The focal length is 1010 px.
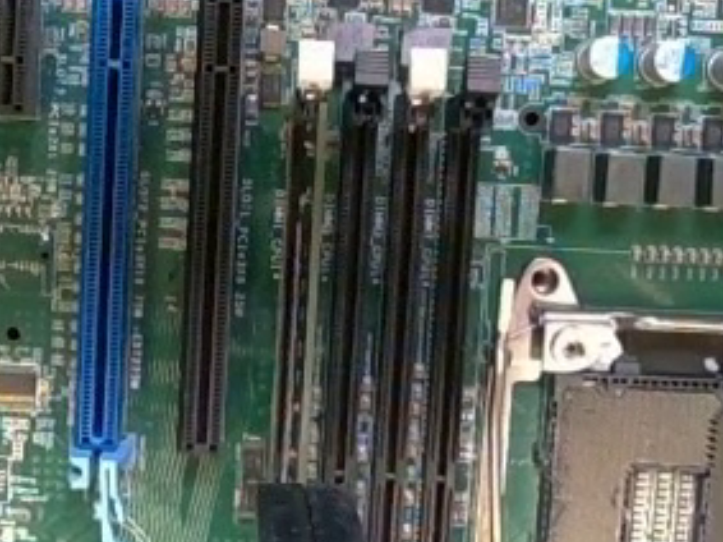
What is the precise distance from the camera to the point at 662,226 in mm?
211

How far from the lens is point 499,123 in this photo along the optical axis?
20.4 cm

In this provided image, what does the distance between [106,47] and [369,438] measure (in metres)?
0.093

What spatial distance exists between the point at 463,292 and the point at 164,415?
2.55 inches

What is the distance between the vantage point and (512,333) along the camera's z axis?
0.208 meters

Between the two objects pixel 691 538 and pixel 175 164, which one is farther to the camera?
pixel 691 538

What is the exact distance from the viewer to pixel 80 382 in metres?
0.193

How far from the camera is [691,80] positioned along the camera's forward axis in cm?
20.8

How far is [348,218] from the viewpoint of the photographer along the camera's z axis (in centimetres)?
20.0

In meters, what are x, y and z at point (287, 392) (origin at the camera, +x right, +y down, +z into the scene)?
(-0.015, 0.024, 0.204)

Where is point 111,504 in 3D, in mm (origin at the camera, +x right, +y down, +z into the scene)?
(-48, 45, 191)

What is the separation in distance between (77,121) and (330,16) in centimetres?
5.4

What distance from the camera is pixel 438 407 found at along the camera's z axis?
0.207 metres

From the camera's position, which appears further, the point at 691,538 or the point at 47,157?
the point at 691,538

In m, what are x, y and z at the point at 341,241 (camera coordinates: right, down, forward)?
(-0.004, -0.006, 0.201)

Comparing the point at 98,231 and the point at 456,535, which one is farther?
the point at 456,535

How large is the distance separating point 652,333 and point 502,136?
0.050m

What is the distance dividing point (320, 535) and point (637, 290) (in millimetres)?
101

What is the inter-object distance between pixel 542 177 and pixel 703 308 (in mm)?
43

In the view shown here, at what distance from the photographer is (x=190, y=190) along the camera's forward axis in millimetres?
196

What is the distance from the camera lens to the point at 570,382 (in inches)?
8.29
